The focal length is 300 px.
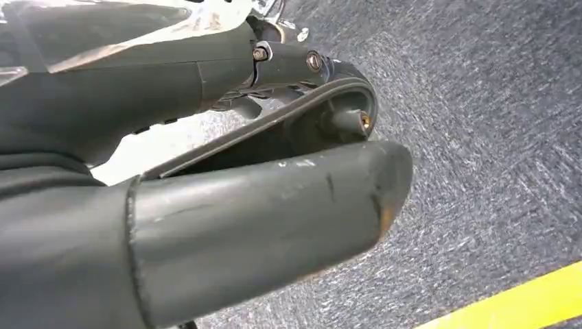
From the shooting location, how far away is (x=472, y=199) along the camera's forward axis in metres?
0.523

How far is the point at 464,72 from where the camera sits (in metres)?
0.589

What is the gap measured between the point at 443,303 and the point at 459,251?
0.096 metres

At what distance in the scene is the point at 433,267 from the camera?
533mm

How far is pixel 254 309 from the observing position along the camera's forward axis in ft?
2.548

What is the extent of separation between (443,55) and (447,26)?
7.0 centimetres

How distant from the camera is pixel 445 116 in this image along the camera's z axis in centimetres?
59.4

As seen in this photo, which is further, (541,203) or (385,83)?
(385,83)

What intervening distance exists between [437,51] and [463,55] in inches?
2.32

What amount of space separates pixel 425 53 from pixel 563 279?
48.9 cm

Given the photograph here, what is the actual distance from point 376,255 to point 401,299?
9.4 centimetres

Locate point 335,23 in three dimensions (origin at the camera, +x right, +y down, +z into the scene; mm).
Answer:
(115, -421, 864)

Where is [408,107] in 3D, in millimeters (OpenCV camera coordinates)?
(249, -130, 653)

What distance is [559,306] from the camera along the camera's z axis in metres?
0.416

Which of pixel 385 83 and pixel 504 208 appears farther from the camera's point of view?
pixel 385 83

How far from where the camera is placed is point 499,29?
0.564 metres

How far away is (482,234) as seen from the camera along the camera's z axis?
0.498 metres

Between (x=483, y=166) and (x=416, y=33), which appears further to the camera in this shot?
(x=416, y=33)

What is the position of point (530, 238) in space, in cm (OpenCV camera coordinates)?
(36.7, 11.3, 45.5)

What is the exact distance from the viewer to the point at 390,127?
0.670 m

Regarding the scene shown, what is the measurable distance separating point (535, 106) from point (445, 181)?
19.2cm
